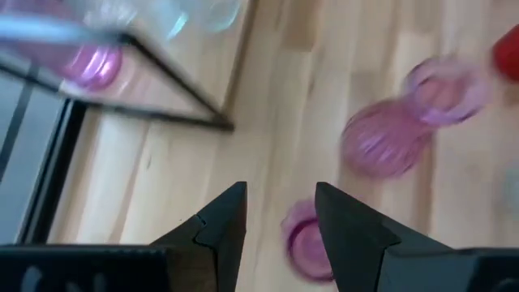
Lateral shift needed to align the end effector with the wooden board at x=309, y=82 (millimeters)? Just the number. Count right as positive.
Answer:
42
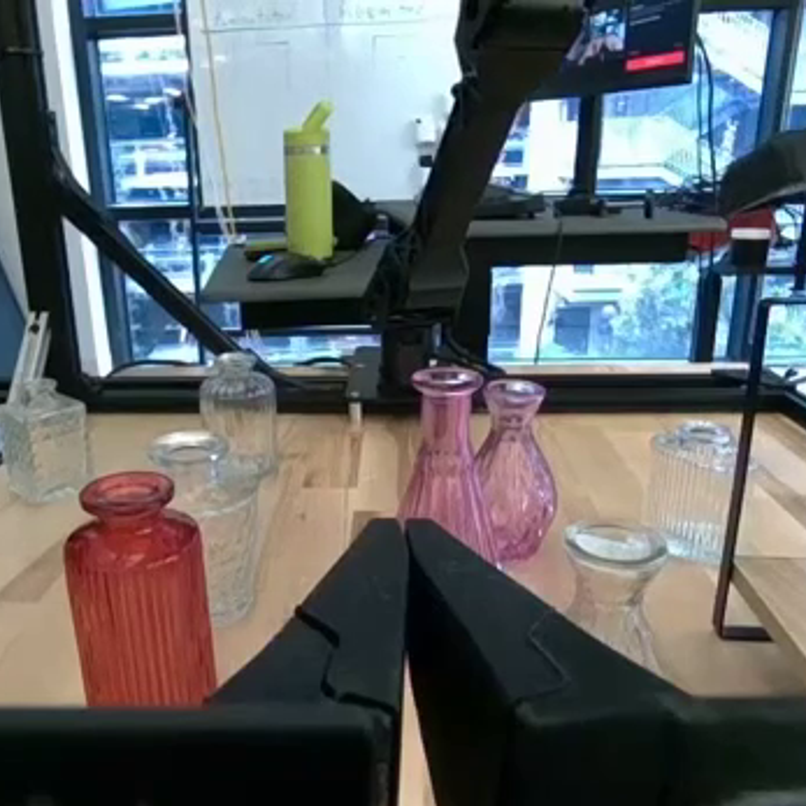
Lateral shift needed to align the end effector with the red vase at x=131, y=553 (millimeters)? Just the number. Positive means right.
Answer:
-86
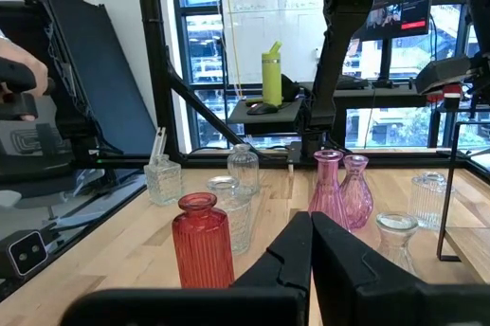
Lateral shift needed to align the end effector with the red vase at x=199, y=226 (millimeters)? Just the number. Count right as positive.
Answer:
-86
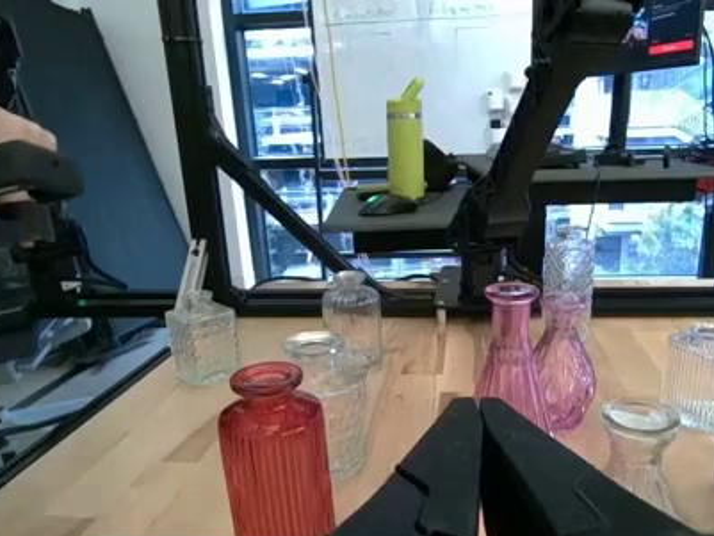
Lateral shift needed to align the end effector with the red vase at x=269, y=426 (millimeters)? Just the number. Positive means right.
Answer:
-86
